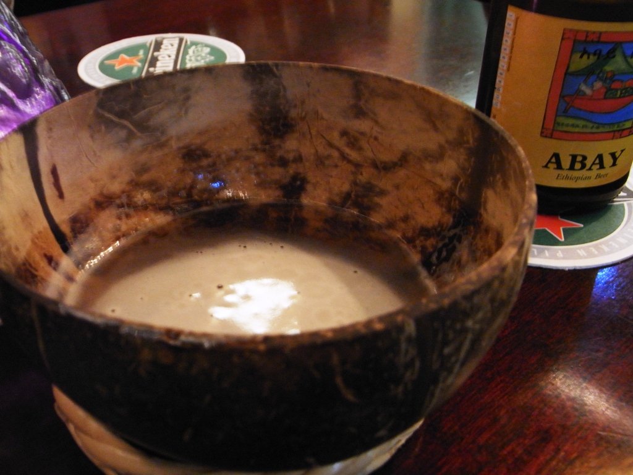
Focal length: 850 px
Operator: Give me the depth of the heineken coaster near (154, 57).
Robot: 16.9 in
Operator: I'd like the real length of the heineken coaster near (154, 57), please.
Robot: 3.3 in
